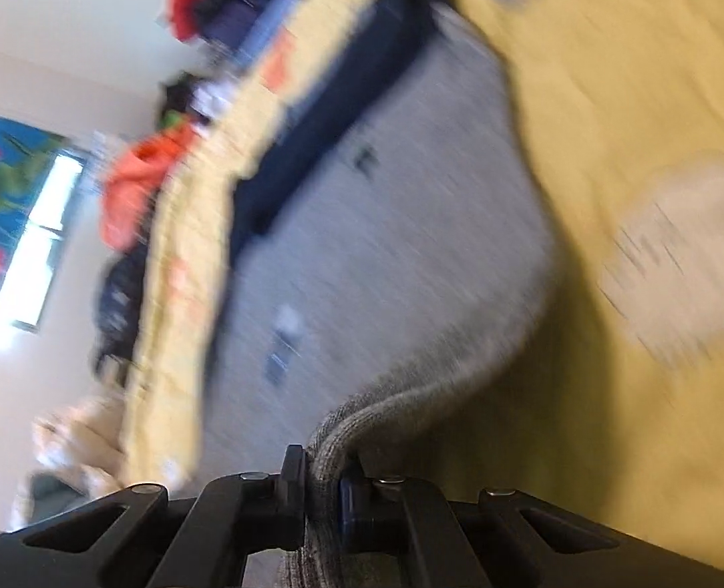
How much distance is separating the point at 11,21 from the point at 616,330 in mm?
3429

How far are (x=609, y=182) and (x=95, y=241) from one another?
8.812 feet

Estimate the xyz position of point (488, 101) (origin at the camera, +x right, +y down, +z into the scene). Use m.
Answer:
(0.069, -0.105, 0.251)

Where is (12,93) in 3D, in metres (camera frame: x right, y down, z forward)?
(-2.089, -1.298, 2.324)

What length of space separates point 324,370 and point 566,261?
0.580ft

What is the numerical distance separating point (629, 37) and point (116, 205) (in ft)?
4.431

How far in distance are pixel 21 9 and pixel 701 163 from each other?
333.4cm

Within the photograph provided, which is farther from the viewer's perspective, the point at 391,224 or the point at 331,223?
the point at 331,223

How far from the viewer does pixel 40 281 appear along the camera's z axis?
2.146 metres

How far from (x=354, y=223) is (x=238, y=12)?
1638mm

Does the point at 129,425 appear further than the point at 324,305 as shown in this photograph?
Yes

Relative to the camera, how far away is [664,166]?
0.506 feet

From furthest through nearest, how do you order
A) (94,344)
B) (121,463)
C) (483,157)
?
(94,344) > (121,463) > (483,157)

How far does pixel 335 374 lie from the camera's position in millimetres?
301

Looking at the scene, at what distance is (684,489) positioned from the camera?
0.381 ft

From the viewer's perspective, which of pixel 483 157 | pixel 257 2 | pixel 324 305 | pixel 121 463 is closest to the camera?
pixel 483 157

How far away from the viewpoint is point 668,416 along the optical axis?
0.425 ft

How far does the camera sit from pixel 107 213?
1321 millimetres

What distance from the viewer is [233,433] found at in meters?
0.417

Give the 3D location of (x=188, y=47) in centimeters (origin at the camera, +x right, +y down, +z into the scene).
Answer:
(-98.4, -148.7, 256.9)

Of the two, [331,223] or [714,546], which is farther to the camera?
[331,223]

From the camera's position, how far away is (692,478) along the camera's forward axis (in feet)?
0.378

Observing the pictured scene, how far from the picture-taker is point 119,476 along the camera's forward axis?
0.885m
